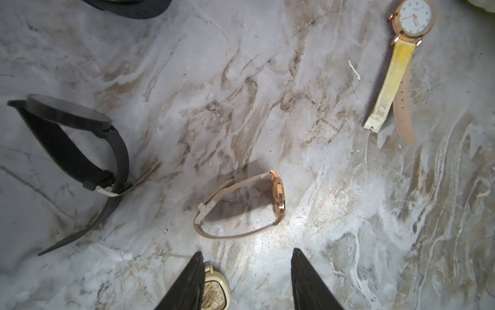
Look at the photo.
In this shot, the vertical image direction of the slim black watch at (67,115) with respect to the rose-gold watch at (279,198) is up.
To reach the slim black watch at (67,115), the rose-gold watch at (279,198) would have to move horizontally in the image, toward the left.
